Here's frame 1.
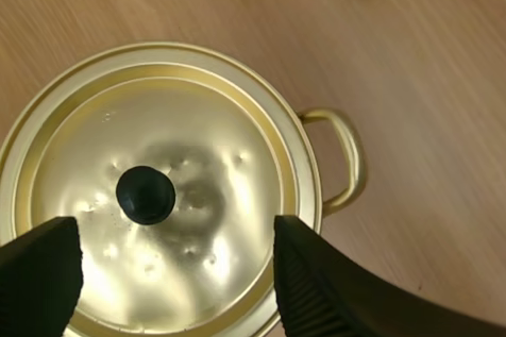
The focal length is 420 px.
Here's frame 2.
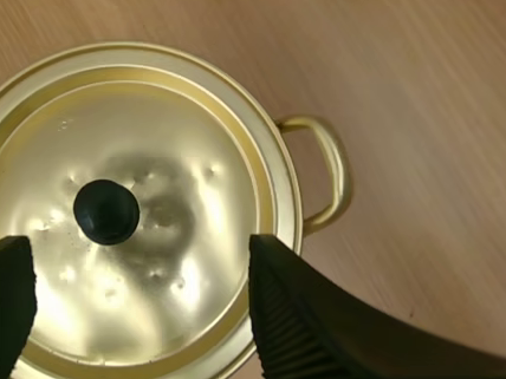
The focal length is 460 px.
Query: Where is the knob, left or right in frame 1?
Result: Left
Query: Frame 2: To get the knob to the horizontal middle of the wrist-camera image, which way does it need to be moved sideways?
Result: Right
